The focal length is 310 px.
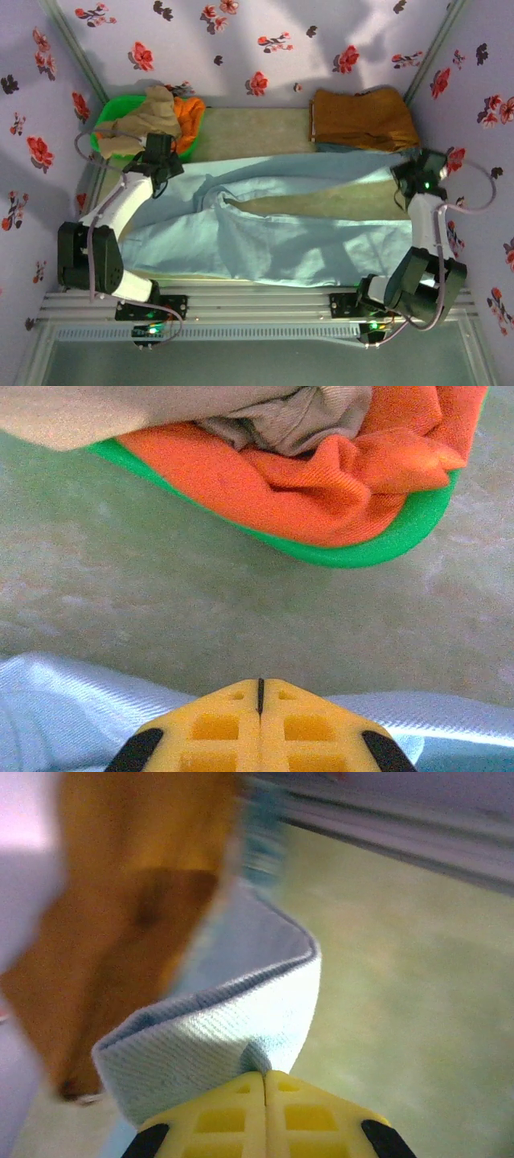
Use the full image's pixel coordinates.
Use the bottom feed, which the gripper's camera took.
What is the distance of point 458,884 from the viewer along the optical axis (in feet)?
0.680

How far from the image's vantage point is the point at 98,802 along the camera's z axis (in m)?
0.321

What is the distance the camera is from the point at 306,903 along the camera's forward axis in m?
0.270

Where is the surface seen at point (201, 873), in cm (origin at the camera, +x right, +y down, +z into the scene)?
(-4.6, -7.3, 25.0)

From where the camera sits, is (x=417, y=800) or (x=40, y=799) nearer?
(x=417, y=800)

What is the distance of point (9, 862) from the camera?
1.224 feet

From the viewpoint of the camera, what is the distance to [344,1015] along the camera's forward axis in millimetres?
240

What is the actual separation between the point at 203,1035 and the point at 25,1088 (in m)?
0.611

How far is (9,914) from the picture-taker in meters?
0.398

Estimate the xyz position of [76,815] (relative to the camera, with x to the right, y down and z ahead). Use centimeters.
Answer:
(-19.9, -16.4, 33.7)

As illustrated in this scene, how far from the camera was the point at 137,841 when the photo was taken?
251 millimetres

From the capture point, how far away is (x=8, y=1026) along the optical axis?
460mm

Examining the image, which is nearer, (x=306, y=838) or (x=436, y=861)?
(x=436, y=861)

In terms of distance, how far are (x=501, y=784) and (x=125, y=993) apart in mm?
333

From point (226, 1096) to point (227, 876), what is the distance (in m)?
0.212

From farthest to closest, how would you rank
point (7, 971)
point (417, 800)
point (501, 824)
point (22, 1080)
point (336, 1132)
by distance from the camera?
point (22, 1080)
point (7, 971)
point (417, 800)
point (501, 824)
point (336, 1132)

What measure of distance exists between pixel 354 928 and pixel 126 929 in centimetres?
20.3
